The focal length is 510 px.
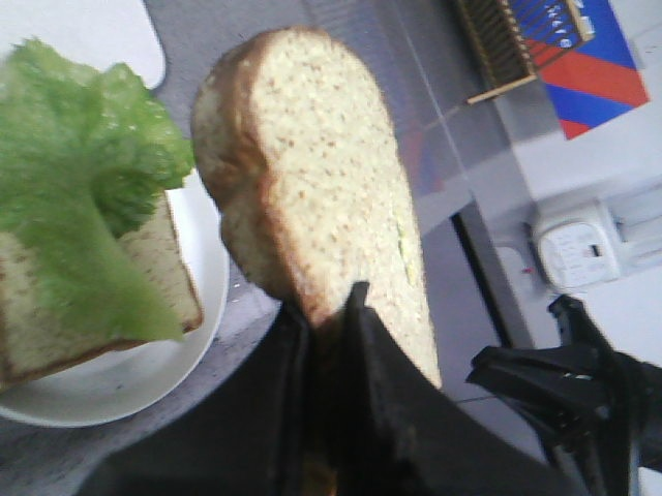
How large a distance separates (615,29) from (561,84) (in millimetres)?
196

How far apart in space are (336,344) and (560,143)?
58.13 inches

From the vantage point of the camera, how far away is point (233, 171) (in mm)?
113

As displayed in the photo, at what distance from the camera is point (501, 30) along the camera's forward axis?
3.991 ft

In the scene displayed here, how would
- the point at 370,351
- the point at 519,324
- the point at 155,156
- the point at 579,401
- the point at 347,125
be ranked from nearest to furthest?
the point at 370,351 → the point at 347,125 → the point at 155,156 → the point at 579,401 → the point at 519,324

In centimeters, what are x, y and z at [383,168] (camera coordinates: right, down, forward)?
(1.5, -1.7, 15.0)

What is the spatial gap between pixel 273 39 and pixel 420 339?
0.093 metres

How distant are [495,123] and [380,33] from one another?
68.7cm

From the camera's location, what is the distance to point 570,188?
1.437 m

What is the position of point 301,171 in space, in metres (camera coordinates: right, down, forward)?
(-0.007, -0.012, 0.117)

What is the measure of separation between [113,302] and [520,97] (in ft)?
4.652

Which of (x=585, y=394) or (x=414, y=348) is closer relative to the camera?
(x=414, y=348)

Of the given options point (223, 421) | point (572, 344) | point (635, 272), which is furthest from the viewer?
point (635, 272)

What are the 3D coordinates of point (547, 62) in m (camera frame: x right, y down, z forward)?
(0.479, -0.361, 1.136)

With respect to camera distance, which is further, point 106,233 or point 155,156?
point 155,156

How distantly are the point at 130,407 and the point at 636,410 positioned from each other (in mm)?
285

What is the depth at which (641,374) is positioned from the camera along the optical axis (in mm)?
314

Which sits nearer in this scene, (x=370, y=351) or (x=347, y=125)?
(x=370, y=351)

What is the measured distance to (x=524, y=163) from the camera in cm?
147.7

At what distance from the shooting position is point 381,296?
13.6 centimetres

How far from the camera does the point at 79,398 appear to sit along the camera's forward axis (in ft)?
0.797

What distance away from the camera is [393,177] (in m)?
0.155

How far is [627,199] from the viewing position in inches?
46.85
